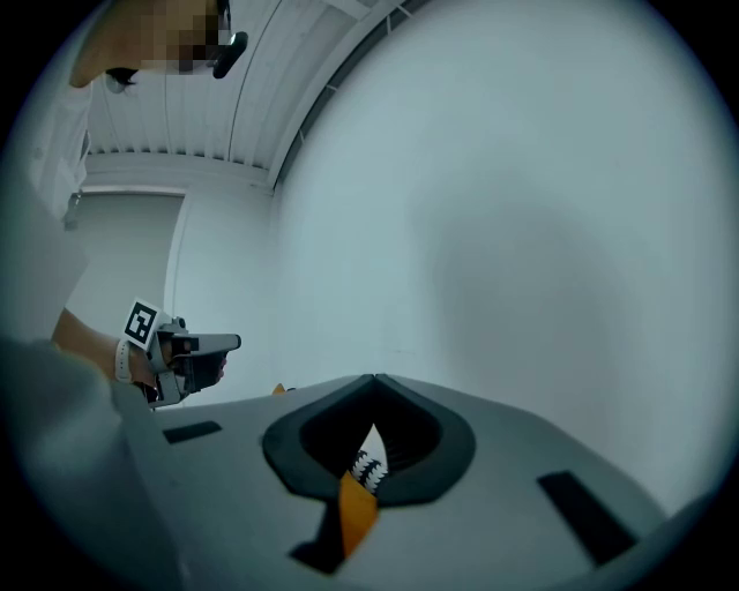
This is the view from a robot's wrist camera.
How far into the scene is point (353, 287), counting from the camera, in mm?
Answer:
495 mm
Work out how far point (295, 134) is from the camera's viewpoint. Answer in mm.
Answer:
1135 mm
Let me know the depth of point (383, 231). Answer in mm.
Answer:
404 mm
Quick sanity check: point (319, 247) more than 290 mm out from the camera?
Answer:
Yes
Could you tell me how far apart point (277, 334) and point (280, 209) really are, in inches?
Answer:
48 in
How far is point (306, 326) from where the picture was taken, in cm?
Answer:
79 cm
